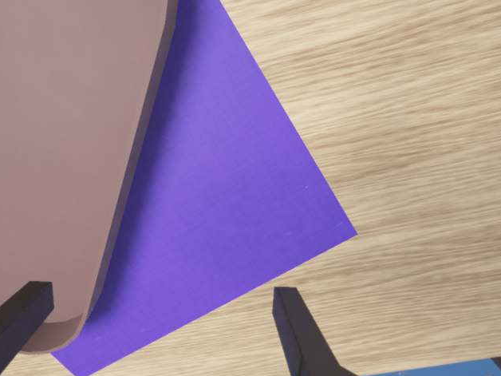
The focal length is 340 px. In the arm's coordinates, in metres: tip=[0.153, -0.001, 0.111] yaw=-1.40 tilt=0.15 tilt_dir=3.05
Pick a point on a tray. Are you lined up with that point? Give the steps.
Tray: pixel (10, 152)
Where the gripper would land: (191, 198)
Error right in the picture ≈ -0.126 m
Error up in the picture ≈ 0.030 m
Picture right, in the arm's axes = (cos(yaw), sin(yaw)) = (cos(-1.40), sin(-1.40)) = (0.170, -0.985)
Picture up, in the arm's axes = (-sin(yaw), cos(yaw)) = (0.985, 0.170)
Move = error right * picture right + error up * picture up = -0.126 * (0.170, -0.985) + 0.030 * (0.985, 0.170) = (0.008, 0.129) m
New position = tip + move = (0.153, -0.001) + (0.008, 0.129) = (0.161, 0.128) m
Length of the move = sqrt(0.008^2 + 0.129^2) = 0.129 m
Lined up (within 0.02 m)? 0.129 >= 0.02, so no
